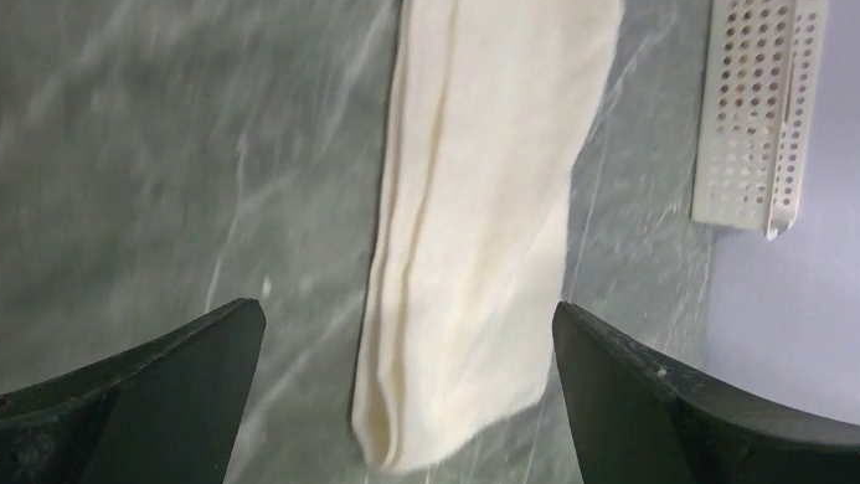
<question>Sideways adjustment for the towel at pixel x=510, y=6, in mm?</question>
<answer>49 mm to the right, approximately.</answer>
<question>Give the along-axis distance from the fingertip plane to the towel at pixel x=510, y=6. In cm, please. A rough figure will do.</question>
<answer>20 cm along the approach axis.</answer>
